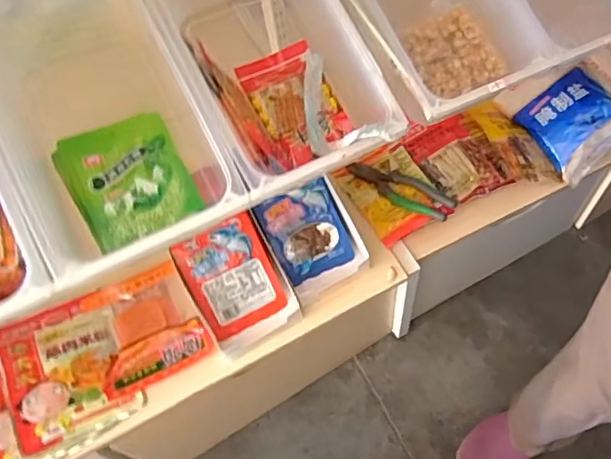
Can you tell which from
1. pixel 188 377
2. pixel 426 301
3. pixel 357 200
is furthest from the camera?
pixel 426 301

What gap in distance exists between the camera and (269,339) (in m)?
0.821

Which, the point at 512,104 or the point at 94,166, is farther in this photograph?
the point at 512,104

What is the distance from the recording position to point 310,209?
33.73 inches

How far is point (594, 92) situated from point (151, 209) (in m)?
0.773

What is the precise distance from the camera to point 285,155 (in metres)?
0.714

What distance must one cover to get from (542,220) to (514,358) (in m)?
0.331

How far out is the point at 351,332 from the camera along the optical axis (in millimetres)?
1129

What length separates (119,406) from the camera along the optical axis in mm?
809

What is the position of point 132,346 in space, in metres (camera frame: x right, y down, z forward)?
(-0.228, 0.159, 0.828)

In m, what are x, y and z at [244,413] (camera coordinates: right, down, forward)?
(-0.102, 0.344, 1.091)

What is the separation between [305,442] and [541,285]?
1.958 ft

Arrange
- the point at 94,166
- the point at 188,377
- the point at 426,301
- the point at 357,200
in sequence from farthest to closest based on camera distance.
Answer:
the point at 426,301, the point at 357,200, the point at 188,377, the point at 94,166

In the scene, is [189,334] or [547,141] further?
[547,141]

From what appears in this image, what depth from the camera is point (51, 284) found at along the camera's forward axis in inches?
22.91

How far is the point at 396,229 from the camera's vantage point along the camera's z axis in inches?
34.82

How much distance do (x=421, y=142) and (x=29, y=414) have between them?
0.690 meters

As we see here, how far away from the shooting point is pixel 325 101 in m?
0.718

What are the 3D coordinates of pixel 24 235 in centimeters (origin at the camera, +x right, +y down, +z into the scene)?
(-26.1, 0.2, 58.5)

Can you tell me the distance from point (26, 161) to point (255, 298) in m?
0.344

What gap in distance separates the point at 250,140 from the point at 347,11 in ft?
0.717

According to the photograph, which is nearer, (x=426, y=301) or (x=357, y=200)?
(x=357, y=200)

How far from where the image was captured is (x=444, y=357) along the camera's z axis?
45.15 inches
